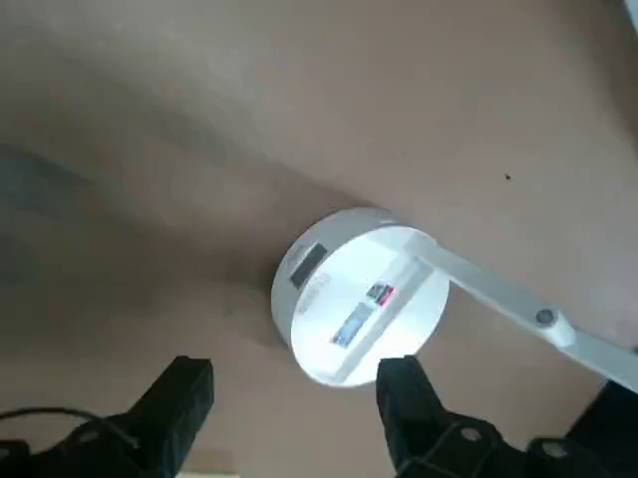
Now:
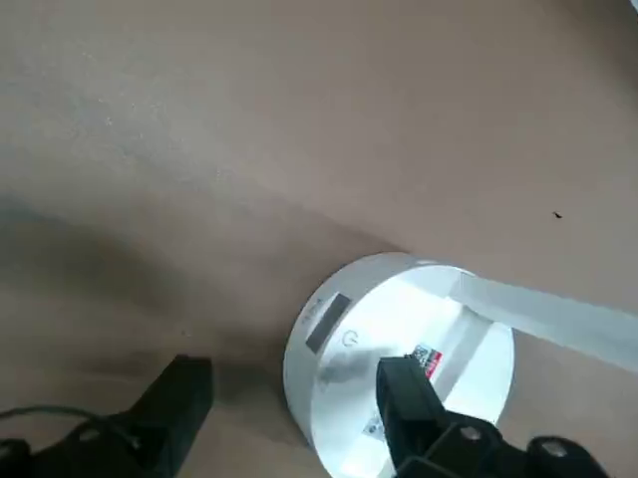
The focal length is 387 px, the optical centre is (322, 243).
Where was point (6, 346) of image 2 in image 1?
[64, 274]
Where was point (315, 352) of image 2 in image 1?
[297, 287]
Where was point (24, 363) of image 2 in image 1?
[77, 287]
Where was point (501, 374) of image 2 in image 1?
[436, 305]
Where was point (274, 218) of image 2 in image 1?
[270, 179]
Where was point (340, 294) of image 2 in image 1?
[319, 243]
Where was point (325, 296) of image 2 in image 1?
[306, 243]
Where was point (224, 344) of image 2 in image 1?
[227, 275]
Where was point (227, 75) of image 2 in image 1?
[235, 55]
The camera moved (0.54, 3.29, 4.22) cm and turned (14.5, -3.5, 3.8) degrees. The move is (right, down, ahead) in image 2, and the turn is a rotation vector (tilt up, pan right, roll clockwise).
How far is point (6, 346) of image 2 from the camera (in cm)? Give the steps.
In image 1: (64, 274)
Lens distortion: small
Corrected for the turn = (64, 274) rotated by (-14.5, 3.5, -3.8) degrees = (89, 391)
Parallax in x = 89 − 6 = 83 px
Pixels from centre = 89 − 322 = -233 px
Depth = (focal length × move right − pixels from centre × move ahead) ÷ parallax = (387 × 0.54 − (-233) × 4.22) ÷ 83 = (208.98 − (-983.26)) ÷ 83 = 1192.24 ÷ 83 = 14.4 cm
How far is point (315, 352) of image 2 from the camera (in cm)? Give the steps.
In image 1: (297, 287)
Lens distortion: small
Corrected for the turn = (297, 287) rotated by (-14.5, 3.5, -3.8) degrees = (326, 392)
Parallax in y = 392 − 352 = 40 px
Pixels from centre = 392 − 243 = 149 px
Depth = (focal length × move down − pixels from centre × move ahead) ÷ parallax = (387 × 3.29 − 149 × 4.22) ÷ 40 = (1273.23 − 628.78) ÷ 40 = 644.45 ÷ 40 = 16.1 cm
